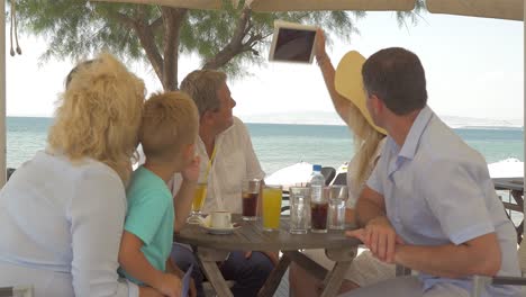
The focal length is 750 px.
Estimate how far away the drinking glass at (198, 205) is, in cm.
296.9
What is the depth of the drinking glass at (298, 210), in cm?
257.8
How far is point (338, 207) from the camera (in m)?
2.658
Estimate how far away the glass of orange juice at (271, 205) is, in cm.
260.4
